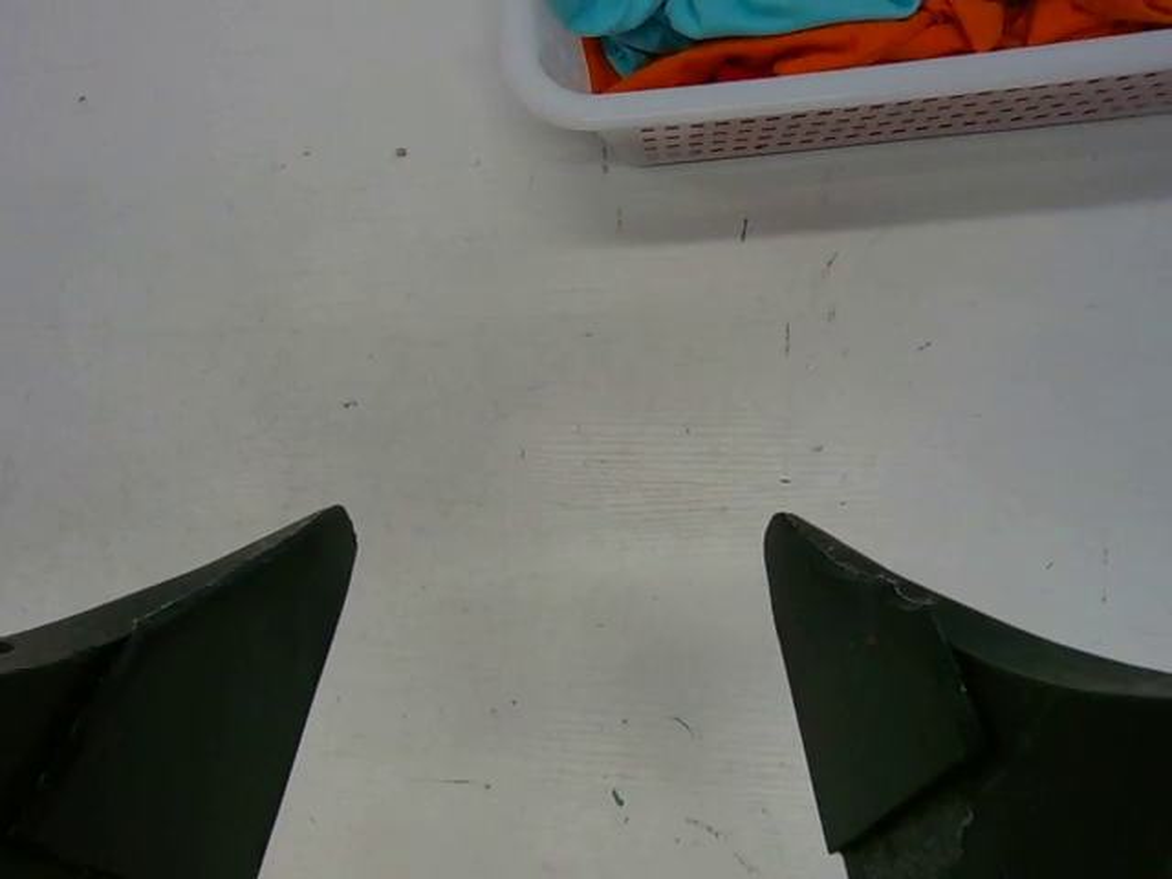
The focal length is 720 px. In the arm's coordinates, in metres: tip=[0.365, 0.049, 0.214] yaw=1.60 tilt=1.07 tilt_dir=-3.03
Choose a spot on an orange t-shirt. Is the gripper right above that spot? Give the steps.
Orange t-shirt: pixel (788, 46)
Going straight down, the gripper lands at: (635, 557)
Gap right in the image: about 0.069 m
Gap up in the image: about 0.195 m
Image right, in the arm's axes = (cos(yaw), sin(yaw)) = (cos(1.60), sin(1.60)) = (-0.029, 1.000)
Image up, in the arm's axes = (-sin(yaw), cos(yaw)) = (-1.000, -0.029)
Move = gap right * image right + gap up * image up = 0.069 * (-0.029, 1.000) + 0.195 * (-1.000, -0.029) = (-0.197, 0.063) m
Goal = tip + move = (0.365, 0.049) + (-0.197, 0.063) = (0.168, 0.112) m
Length of the move = sqrt((-0.197)^2 + 0.063^2) = 0.207 m
Lined up (within 0.02 m)? 0.207 >= 0.02, so no
